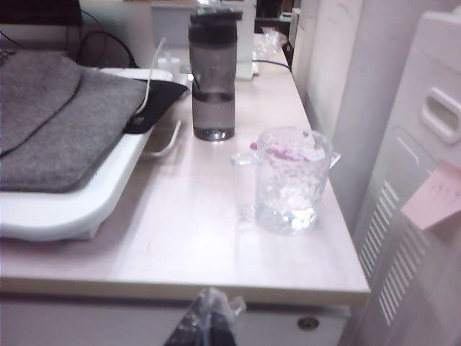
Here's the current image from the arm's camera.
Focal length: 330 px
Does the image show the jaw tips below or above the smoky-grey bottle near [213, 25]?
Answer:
below
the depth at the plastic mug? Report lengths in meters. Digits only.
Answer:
0.308
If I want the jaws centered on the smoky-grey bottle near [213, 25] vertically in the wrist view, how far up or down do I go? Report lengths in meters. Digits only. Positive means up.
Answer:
0.040
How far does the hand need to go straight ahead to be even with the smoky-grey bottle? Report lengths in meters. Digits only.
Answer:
0.418
